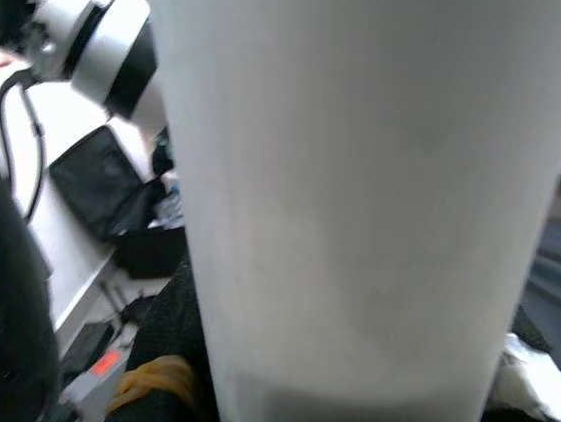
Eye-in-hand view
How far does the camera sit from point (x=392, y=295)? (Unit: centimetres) roughly 4.9cm
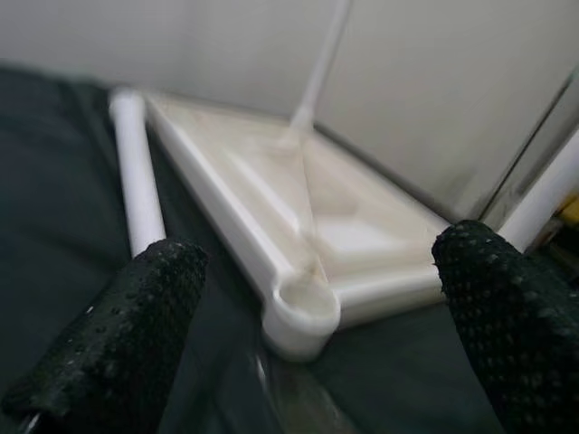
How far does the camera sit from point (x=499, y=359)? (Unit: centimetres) roughly 7.0cm
